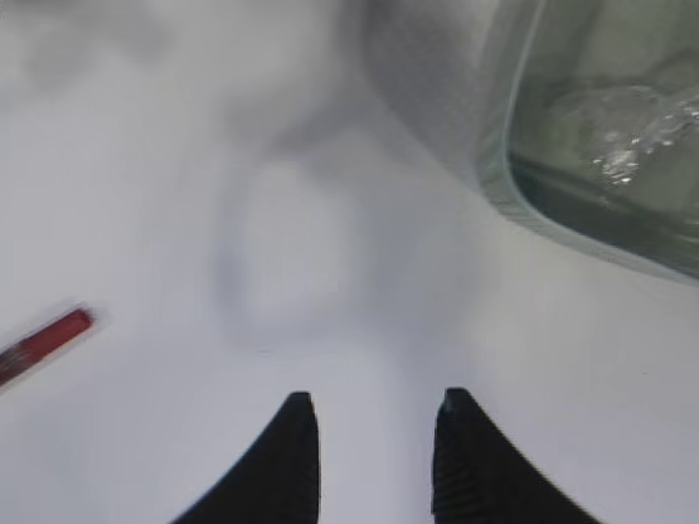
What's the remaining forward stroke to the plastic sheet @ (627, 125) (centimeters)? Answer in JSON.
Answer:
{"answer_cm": 21.3}
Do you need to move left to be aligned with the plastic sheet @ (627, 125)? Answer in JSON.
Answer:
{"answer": false}
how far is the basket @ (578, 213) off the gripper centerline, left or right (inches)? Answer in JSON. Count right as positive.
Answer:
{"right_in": 4.7}
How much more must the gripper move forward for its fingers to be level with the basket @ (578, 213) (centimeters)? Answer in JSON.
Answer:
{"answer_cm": 23.0}
